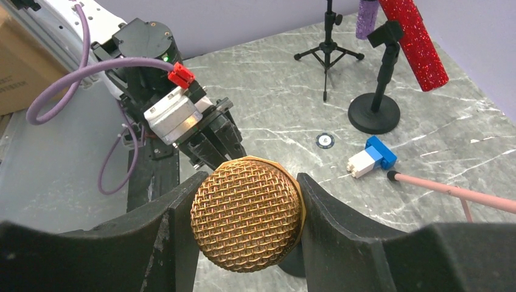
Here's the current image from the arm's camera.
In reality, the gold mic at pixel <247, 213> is 5 cm wide.
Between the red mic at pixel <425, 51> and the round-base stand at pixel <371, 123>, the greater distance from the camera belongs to the round-base stand.
